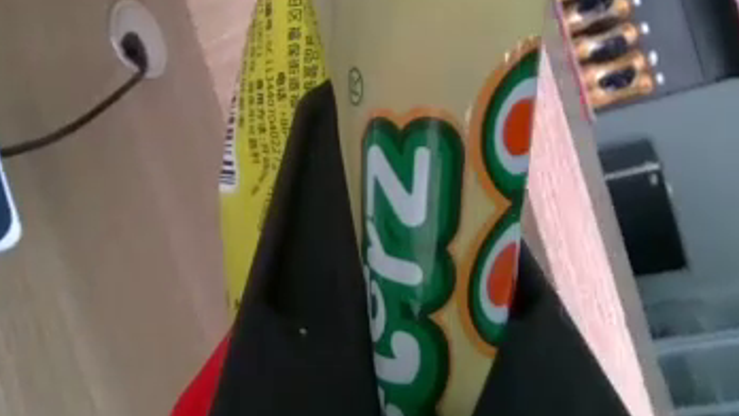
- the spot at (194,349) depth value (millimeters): 430
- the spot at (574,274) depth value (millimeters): 340
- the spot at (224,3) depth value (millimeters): 508
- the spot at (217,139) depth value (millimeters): 494
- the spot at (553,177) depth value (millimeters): 334
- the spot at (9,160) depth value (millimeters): 334
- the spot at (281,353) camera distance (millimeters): 75
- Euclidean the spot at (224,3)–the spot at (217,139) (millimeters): 107
